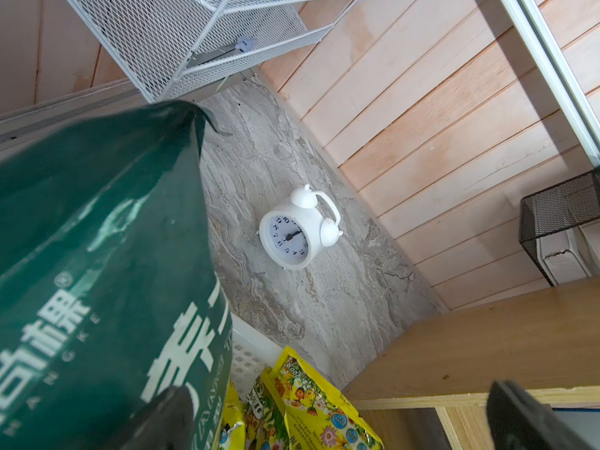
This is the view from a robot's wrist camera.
The distance from the camera to point (x=461, y=188) is 54.8 centimetres.
The range from the camera to point (x=401, y=256) is 63.4 centimetres.
Measured from the camera, the closer of point (x=93, y=285) and point (x=253, y=402) is point (x=93, y=285).
